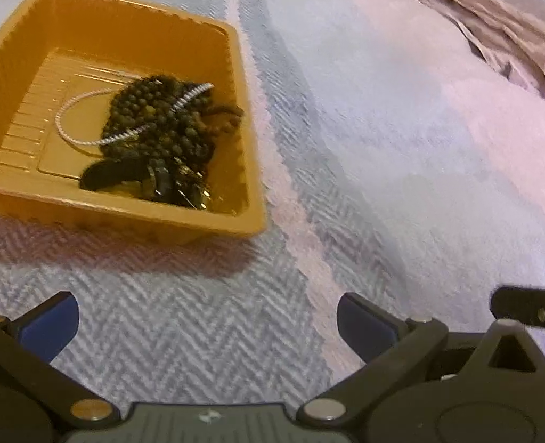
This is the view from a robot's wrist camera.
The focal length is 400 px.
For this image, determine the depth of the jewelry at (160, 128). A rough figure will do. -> roughly 11 inches
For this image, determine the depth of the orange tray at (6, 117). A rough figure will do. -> roughly 10 inches
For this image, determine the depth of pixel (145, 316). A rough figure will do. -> roughly 8 inches
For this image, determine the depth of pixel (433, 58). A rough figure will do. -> roughly 23 inches
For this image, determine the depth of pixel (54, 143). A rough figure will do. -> roughly 11 inches
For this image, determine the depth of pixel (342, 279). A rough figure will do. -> roughly 10 inches
